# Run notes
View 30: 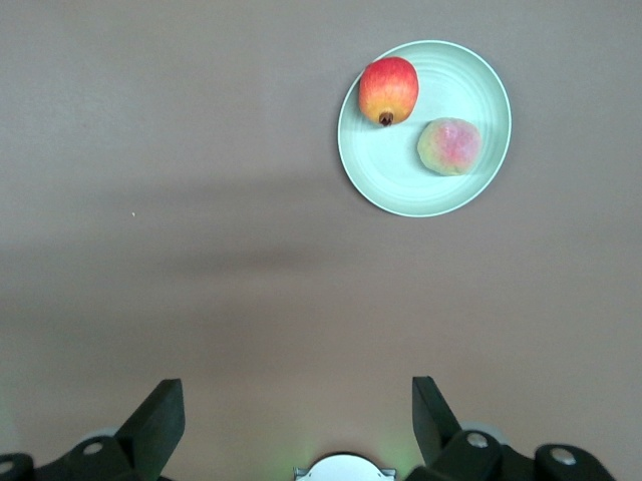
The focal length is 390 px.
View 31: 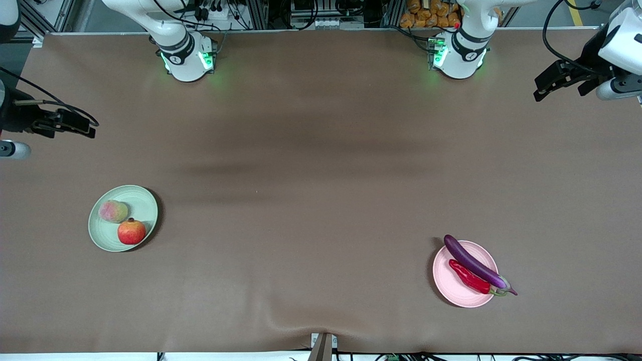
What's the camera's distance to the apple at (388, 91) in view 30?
0.452 m.
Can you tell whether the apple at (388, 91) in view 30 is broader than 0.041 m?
Yes.
